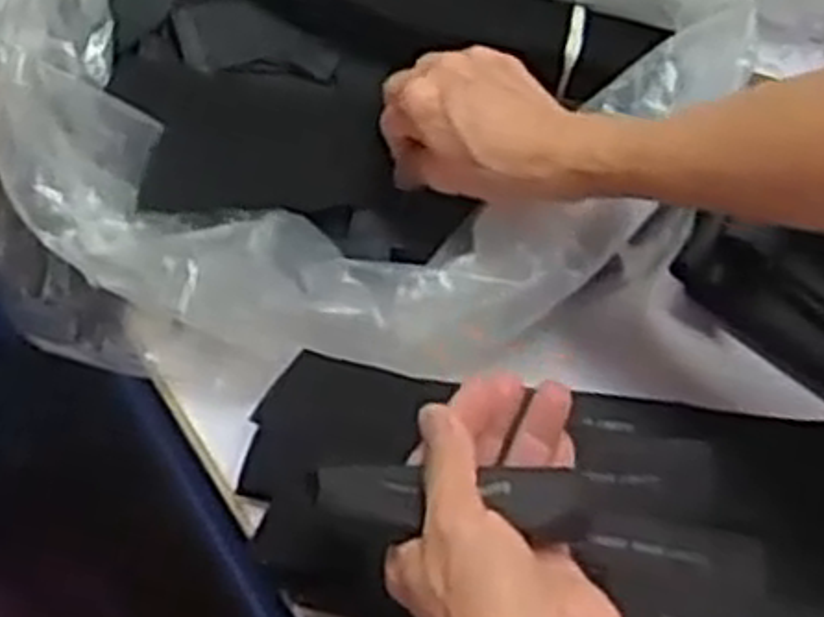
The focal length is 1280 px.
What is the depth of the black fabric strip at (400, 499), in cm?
48.5
